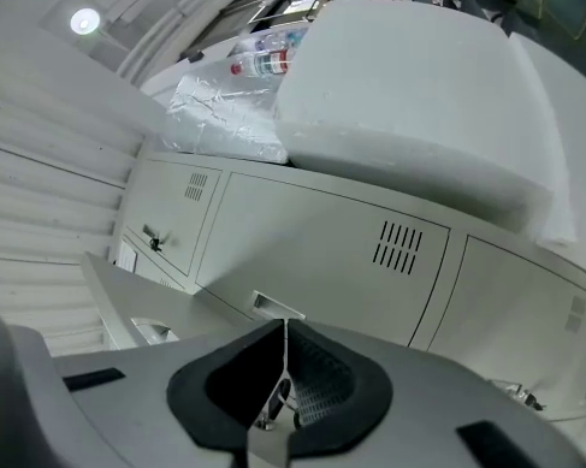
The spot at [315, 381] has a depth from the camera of 7.3 centimetres.
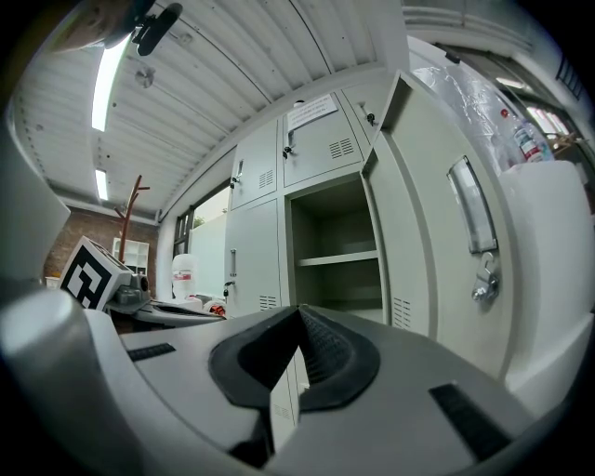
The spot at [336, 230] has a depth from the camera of 75.0 centimetres.
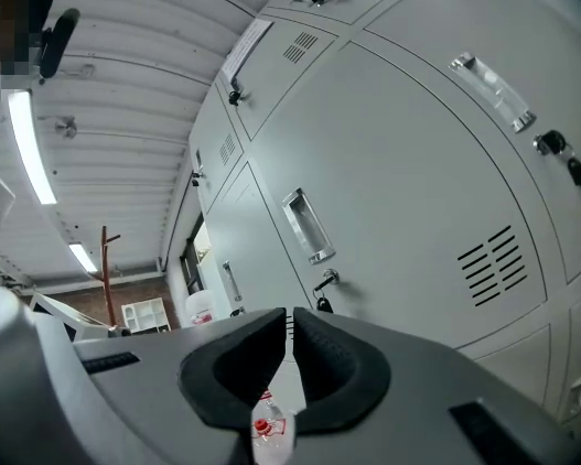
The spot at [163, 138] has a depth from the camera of 138.3 centimetres.
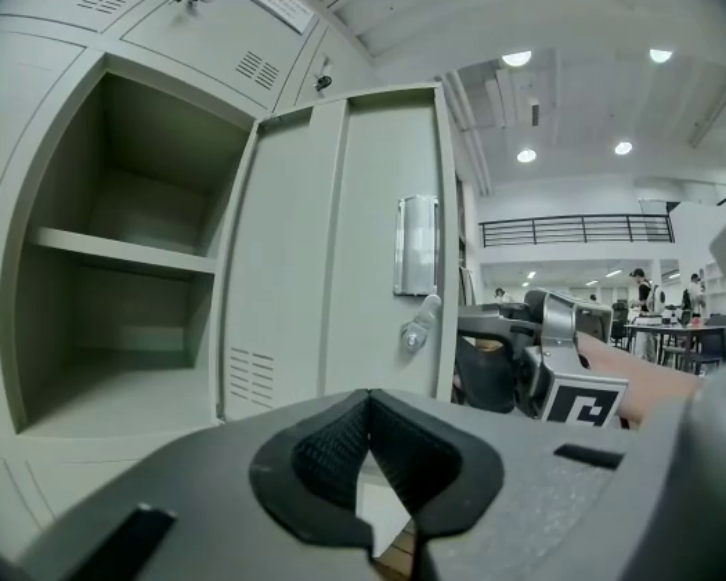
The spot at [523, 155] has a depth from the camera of 399.6 centimetres.
